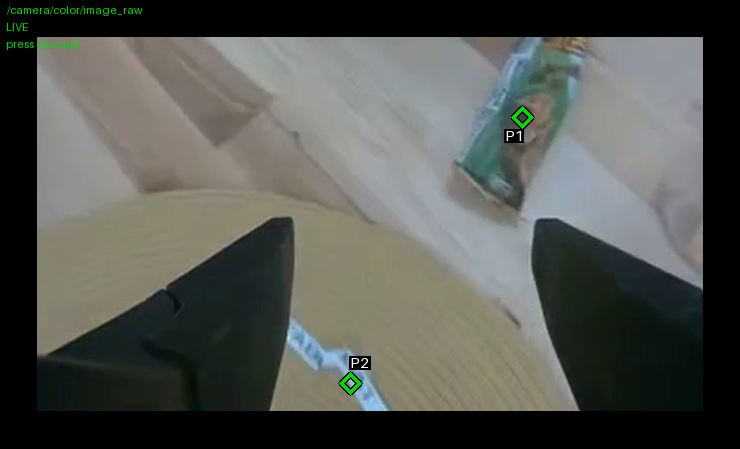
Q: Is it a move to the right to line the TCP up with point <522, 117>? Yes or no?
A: yes
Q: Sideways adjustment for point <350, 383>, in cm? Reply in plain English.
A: Just about 1.6 centimetres left.
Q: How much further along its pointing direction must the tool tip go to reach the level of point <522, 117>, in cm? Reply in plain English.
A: Close to 16.1 centimetres.
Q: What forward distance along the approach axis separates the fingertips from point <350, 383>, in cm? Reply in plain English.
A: 10.7 centimetres or so.
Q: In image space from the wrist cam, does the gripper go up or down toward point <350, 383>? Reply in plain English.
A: Down, as the camera sees it.
